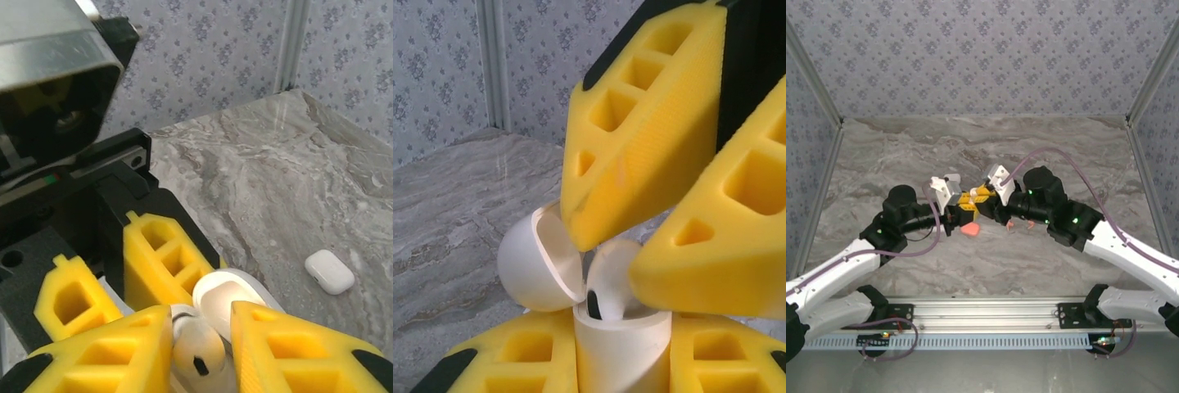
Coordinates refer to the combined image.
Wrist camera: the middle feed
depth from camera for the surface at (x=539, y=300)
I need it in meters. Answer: 0.068
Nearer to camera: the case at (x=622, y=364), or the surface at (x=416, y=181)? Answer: case at (x=622, y=364)
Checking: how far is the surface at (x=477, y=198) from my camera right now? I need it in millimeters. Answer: 572
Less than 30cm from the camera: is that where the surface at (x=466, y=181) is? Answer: nope
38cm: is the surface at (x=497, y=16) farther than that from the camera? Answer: yep
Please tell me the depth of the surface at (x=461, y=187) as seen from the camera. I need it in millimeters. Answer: 595
